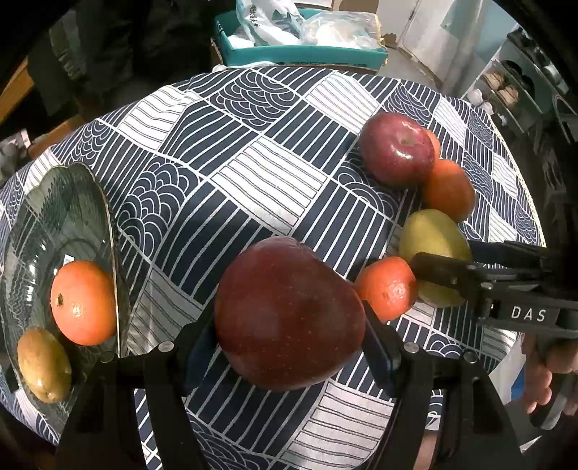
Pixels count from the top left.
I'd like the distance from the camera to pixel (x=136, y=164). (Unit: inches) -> 6.3 in
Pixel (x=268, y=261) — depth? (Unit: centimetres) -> 8.9 cm
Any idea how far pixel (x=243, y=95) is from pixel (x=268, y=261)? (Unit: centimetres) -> 19.0 cm
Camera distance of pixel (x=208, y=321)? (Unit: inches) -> 3.5 in
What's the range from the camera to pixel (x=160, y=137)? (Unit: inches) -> 6.4 in
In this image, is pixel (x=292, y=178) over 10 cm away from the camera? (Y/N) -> Y
